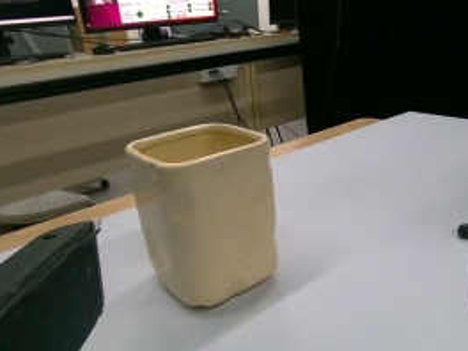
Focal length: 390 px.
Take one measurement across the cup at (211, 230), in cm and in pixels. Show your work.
Actual size ≈ 13.2 cm
Endpoints: (194, 127), (224, 300)
Size in pixels = √((224 − 194)² + (300 − 127)²) = 176 px
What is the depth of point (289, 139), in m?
2.046
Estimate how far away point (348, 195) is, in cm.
41.9
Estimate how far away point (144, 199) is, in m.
0.258
